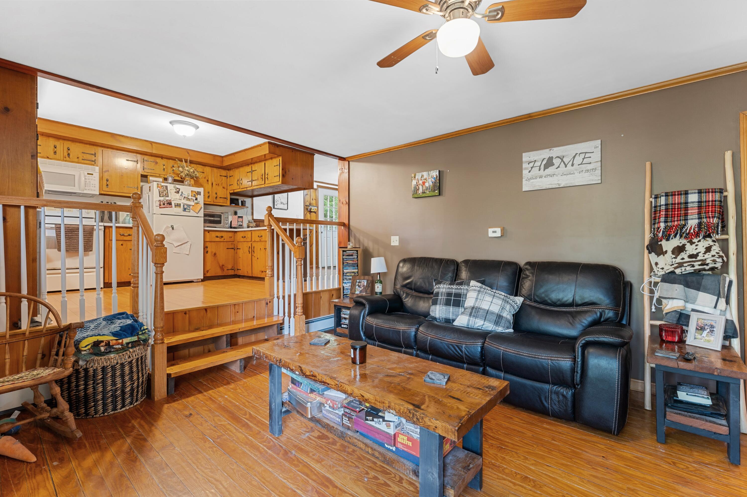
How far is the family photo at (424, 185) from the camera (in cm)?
368.0
